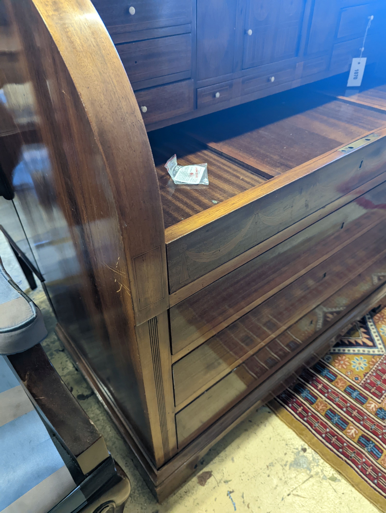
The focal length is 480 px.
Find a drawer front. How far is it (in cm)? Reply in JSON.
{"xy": [156, 57], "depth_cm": 124.9}
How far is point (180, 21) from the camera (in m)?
1.245
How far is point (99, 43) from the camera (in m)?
0.890
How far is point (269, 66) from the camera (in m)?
1.567
